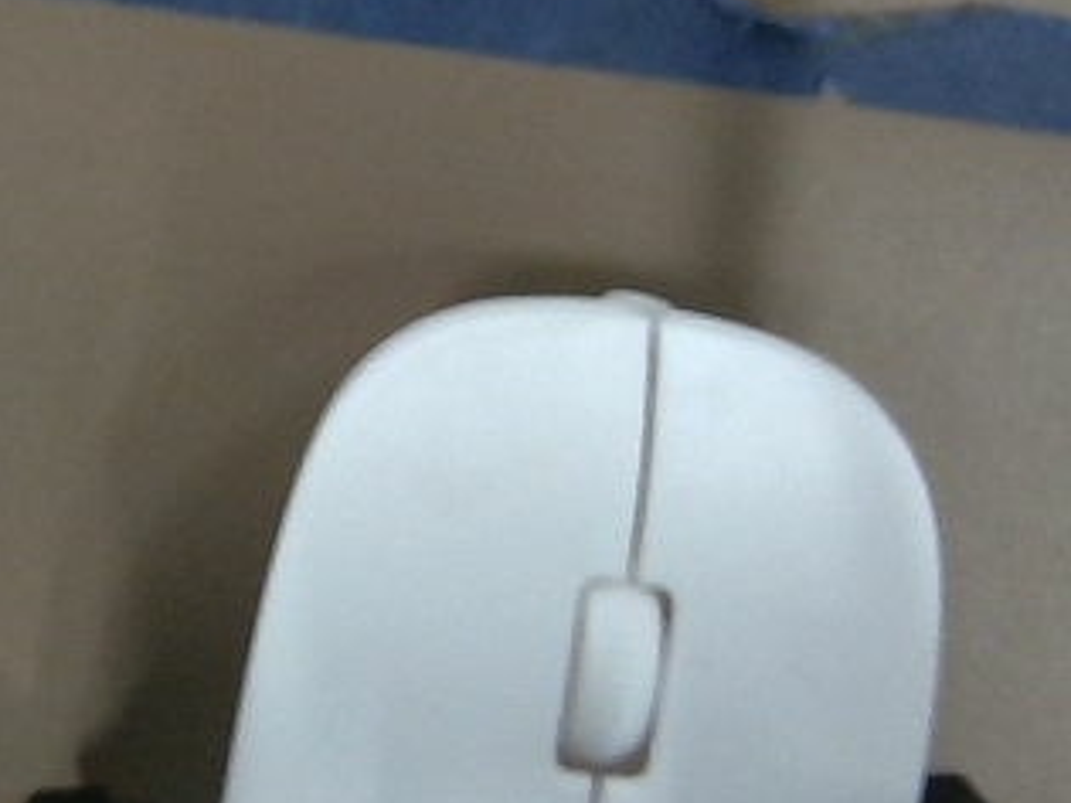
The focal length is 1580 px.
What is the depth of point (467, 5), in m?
0.129
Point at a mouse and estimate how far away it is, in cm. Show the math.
Position in the image: (576, 774)
Opposite edges: (249, 662), (919, 782)
Apparent size = sqrt((919 - 249)^2 + (782 - 662)^2) = 681 px
Physical size ≈ 5.4 cm
Distance from the camera = focal length * physical size / apparent size = 1580 * 5.4 / 681 = 12.5 cm
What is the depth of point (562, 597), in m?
0.120
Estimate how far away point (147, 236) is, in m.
0.134
